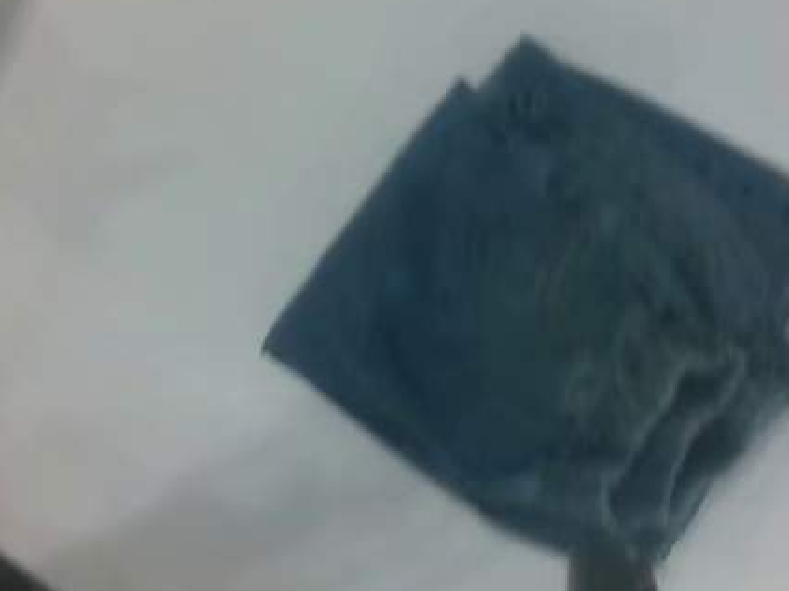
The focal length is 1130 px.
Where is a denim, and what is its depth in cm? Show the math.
Pixel: (551, 310)
Edges: (447, 486), (702, 132)
Apparent size = sqrt((702 - 447)**2 + (486 - 132)**2) = 436 px
Actual size ~ 25.0 cm
Distance from the camera = focal length * actual size / apparent size = 1130 * 25.0 / 436 = 64.8 cm
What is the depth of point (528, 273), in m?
0.627
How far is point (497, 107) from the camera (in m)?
0.677
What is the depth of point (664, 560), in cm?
57.4
